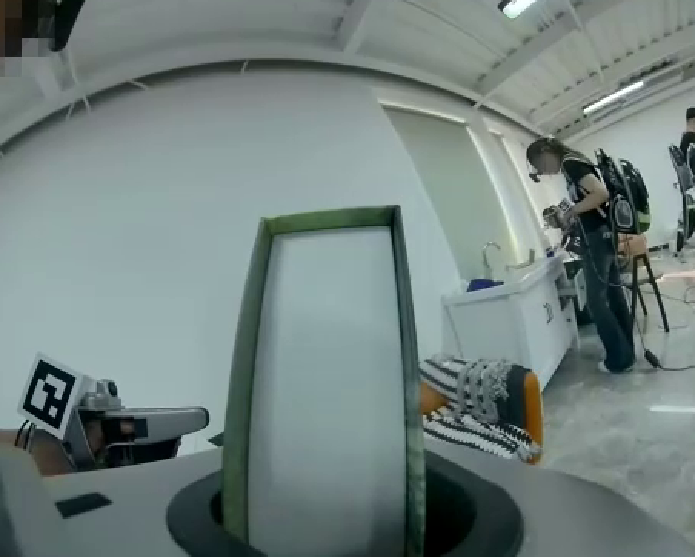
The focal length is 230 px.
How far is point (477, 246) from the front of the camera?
2018 millimetres

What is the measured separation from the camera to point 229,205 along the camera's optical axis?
41.18 inches

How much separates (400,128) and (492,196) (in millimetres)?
1292

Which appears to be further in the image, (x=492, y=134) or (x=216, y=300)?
(x=492, y=134)

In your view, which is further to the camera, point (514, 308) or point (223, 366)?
point (514, 308)

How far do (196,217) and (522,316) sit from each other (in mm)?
1639

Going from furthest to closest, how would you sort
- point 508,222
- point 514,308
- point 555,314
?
point 508,222, point 555,314, point 514,308

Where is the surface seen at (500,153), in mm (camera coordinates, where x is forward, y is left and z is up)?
(2510, -1870, 1613)

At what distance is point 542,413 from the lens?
59.9cm

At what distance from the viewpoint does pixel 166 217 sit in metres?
0.911

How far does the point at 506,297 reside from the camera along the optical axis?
1070mm

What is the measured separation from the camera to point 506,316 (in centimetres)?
108.3

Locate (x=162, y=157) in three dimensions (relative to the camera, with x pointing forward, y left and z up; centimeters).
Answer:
(96.4, 92.7, 65.6)

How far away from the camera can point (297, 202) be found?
1193 millimetres

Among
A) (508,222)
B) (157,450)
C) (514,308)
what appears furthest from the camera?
(508,222)

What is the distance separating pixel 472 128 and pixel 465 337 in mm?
2759

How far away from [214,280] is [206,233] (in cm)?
22.9

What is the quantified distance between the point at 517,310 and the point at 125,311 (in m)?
1.808

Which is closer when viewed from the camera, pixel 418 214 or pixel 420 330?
pixel 420 330

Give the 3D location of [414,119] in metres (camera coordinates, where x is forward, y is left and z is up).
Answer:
(2.153, -0.665, 1.623)

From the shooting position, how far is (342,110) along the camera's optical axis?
1.527 meters

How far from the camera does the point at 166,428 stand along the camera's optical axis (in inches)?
6.36

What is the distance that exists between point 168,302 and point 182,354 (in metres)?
0.228
